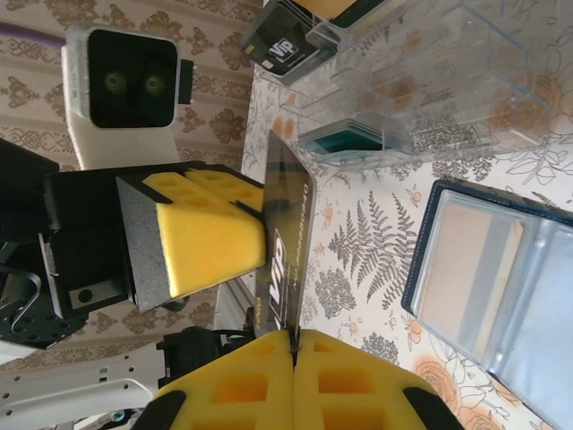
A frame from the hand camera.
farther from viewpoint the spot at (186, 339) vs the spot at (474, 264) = the spot at (186, 339)
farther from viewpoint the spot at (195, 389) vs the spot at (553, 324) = the spot at (553, 324)
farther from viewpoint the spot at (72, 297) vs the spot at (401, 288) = the spot at (401, 288)
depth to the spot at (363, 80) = 337 mm
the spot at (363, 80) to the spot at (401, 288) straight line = 198 mm
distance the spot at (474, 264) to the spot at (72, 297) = 219 mm
